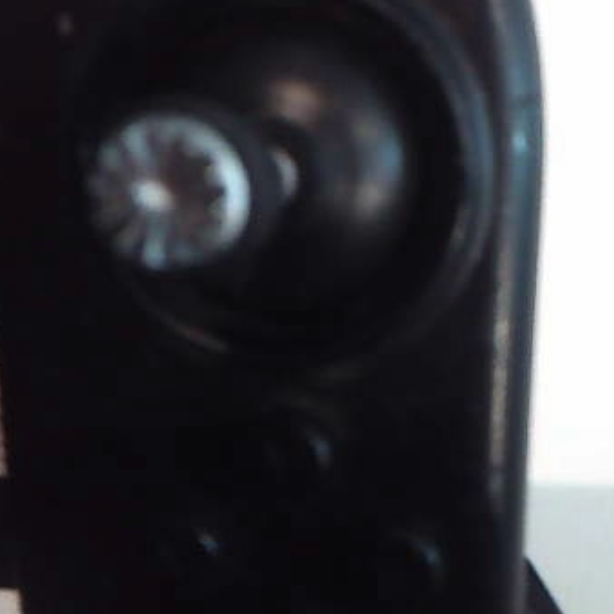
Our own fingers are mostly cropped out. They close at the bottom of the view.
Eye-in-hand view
fingertips—the remote control at (264, 302) distance in centimeters?

4.4

